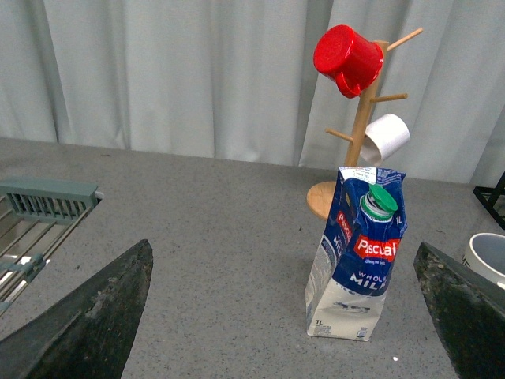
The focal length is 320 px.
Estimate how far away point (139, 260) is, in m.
0.088
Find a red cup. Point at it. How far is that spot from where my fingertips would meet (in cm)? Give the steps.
Where the fingertips would meet: at (284, 251), depth ~ 10.2 cm
Red cup: at (348, 58), depth ~ 39.6 cm
Ahead = object depth - fingertip depth = 39.6 - 10.2 = 29.4 cm
Right of the fingertips ~ 11.1 cm
Down from the fingertips ~ -18.9 cm
Straight-line distance = sqrt(ahead**2 + right**2 + down**2) = sqrt(29.4**2 + 11.1**2 + (-18.9)**2) = 36.7 cm
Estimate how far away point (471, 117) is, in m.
0.620
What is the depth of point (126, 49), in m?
0.623
